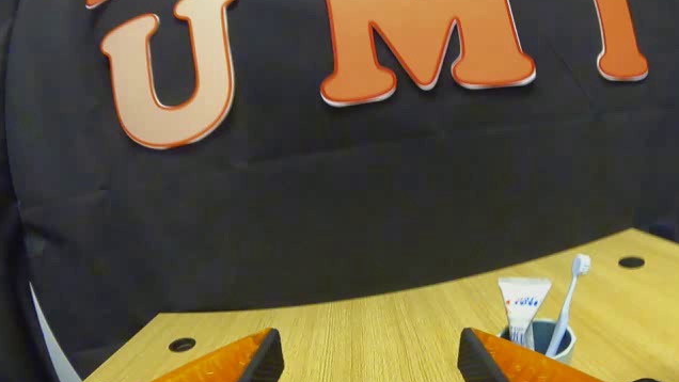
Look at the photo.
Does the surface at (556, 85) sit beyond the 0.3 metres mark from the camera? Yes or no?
yes
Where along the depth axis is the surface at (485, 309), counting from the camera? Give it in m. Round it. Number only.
0.56
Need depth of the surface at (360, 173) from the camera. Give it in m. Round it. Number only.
0.56
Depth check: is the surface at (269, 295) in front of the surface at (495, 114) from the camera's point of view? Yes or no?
no
